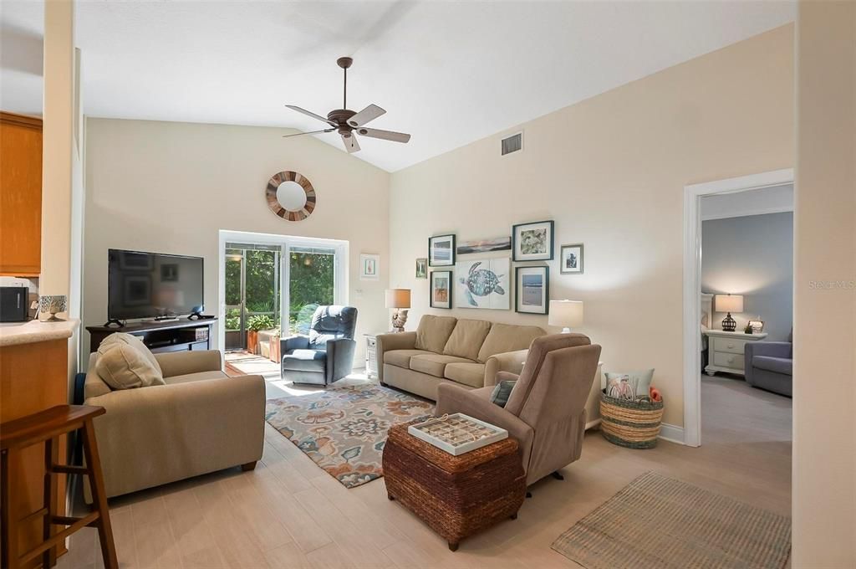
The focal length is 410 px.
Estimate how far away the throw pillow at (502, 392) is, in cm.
263.5
